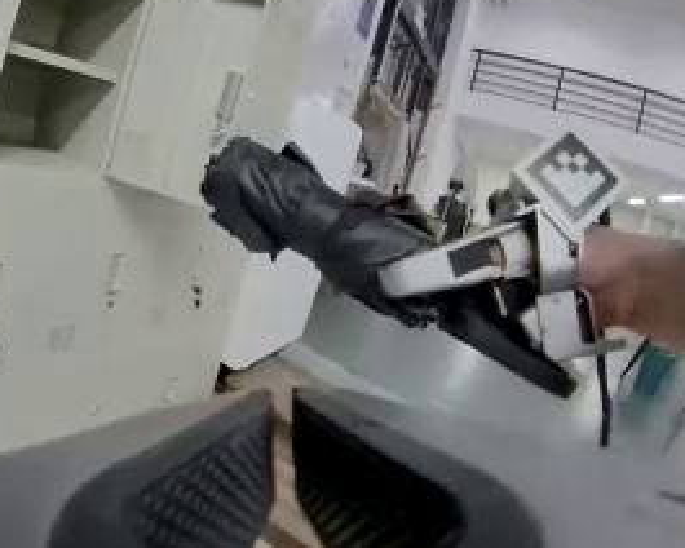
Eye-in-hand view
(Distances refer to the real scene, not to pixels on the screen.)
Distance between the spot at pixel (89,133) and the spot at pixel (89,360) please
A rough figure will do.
~21 inches

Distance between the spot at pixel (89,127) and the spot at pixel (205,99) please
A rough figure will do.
~12 inches

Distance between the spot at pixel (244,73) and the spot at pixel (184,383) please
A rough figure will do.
~40 inches

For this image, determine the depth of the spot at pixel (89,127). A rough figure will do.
~27 inches

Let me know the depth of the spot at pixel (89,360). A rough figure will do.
~32 inches

